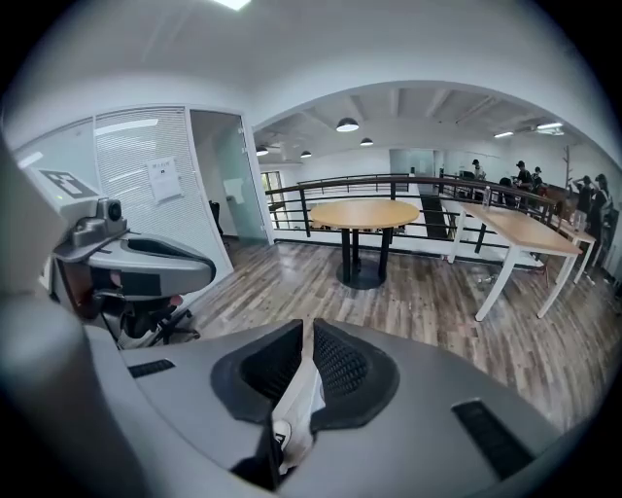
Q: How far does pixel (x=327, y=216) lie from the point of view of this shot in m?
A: 1.18
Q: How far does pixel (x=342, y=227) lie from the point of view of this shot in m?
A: 0.95
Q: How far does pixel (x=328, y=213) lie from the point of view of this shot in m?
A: 1.26
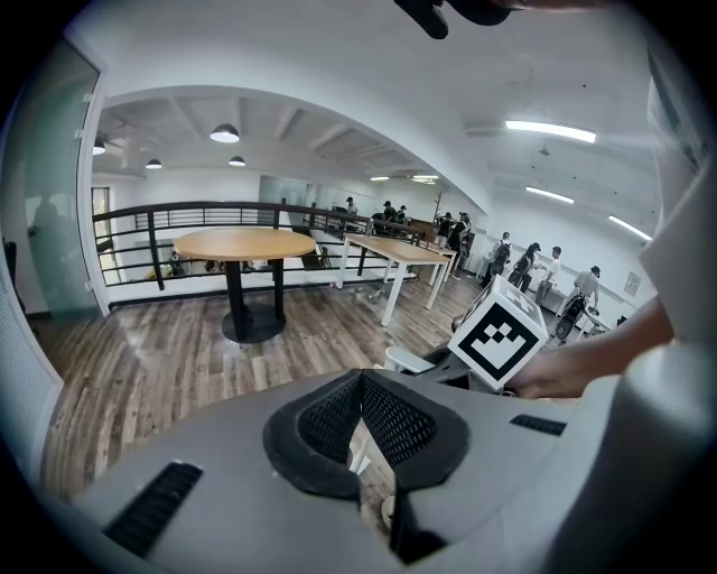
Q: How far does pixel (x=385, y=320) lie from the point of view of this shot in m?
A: 1.66
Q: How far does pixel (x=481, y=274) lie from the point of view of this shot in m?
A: 4.78
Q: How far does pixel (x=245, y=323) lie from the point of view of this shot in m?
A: 1.27
